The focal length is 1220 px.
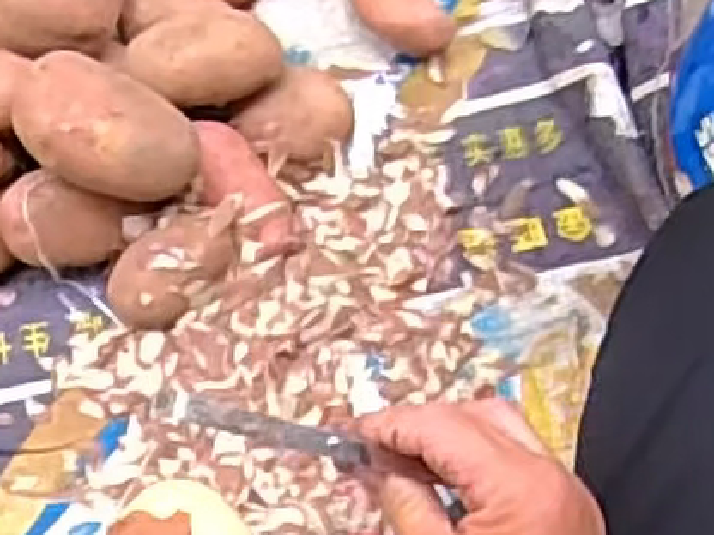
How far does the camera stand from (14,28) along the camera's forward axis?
0.818 metres

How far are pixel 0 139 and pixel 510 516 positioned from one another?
0.525 meters

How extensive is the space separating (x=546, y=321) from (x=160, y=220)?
0.283 m

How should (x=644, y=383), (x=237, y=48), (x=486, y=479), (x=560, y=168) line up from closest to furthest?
(x=486, y=479)
(x=644, y=383)
(x=237, y=48)
(x=560, y=168)

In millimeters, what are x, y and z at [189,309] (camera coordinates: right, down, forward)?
(-116, 29, 837)

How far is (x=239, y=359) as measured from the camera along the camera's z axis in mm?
840

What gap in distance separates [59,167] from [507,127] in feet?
1.101

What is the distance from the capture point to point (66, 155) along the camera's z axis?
30.70 inches

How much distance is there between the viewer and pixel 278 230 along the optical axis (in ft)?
2.795

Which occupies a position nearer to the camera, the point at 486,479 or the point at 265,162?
the point at 486,479

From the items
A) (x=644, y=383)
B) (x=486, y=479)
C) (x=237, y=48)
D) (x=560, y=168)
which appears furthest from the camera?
(x=560, y=168)

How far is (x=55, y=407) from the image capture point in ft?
2.749

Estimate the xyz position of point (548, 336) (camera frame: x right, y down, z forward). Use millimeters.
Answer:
(135, 49, 870)

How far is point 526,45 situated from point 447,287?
204 millimetres

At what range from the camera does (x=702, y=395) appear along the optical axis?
48.8 cm

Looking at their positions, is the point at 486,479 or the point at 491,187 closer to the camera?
the point at 486,479

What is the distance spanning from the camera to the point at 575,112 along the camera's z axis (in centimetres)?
90.6

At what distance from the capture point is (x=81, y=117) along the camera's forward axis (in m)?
0.777

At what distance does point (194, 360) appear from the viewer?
83.7 cm

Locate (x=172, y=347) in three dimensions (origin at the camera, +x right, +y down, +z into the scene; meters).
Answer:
(-0.128, 0.055, 0.840)

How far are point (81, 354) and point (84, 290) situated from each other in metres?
0.046

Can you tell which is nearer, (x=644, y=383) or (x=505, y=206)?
(x=644, y=383)

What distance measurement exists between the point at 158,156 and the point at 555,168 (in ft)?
0.987
